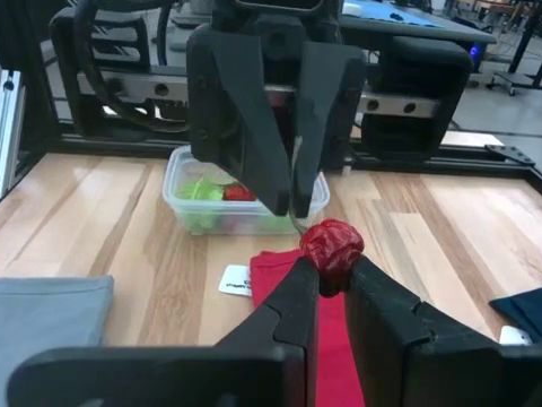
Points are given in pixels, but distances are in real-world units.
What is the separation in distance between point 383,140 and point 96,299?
0.25 m

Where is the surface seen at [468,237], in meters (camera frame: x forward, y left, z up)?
(0.434, -0.243, -0.042)

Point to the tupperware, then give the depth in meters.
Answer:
(237, 207), 0.363 meters

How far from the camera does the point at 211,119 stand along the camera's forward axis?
160mm

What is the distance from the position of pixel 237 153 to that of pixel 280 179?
4.3 centimetres

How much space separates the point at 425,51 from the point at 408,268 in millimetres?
270

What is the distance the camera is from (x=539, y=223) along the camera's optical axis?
18.61 inches

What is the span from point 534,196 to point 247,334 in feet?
2.05

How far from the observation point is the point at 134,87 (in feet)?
0.54

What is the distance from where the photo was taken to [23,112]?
1.495ft

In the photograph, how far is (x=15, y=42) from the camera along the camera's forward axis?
43.1 cm

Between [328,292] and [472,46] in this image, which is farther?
[472,46]

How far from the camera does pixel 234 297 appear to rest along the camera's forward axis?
0.33 m

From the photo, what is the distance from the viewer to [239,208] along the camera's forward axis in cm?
36.4

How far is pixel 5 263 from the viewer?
0.35m

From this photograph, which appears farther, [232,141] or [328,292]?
[232,141]

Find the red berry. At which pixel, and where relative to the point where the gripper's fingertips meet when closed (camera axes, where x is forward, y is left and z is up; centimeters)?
(330,244), offset (-1.2, 0.2, 0.8)

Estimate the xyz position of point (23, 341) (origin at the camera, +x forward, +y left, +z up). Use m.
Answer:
(0.275, 0.179, -0.100)
